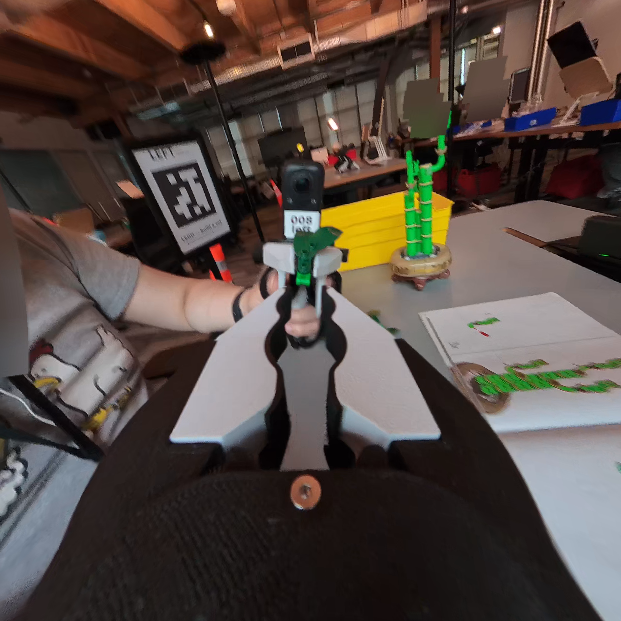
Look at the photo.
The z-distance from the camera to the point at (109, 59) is 4541 mm.
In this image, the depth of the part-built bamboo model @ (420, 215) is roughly 414 mm.
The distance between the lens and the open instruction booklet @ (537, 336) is 302 mm.
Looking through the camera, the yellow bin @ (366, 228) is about 529 mm away.
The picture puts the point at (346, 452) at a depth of 237 mm.
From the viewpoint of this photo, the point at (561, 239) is 485 mm away.
